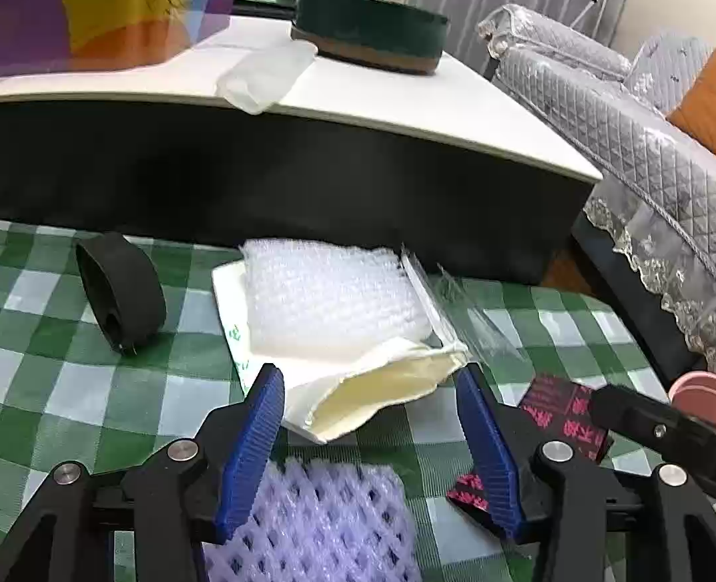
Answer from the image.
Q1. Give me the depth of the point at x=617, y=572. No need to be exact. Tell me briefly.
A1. The camera is 0.14 m from the point at x=617, y=572.

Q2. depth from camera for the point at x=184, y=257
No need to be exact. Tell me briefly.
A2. Its depth is about 0.23 m.

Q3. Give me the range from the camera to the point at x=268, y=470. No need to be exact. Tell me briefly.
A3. I'd say 0.15 m.

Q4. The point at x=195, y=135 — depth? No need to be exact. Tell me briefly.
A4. Somewhere near 0.19 m.

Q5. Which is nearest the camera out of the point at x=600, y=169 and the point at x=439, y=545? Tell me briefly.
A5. The point at x=439, y=545 is the nearer one.

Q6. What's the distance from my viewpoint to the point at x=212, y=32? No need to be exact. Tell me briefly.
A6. Around 0.31 m.

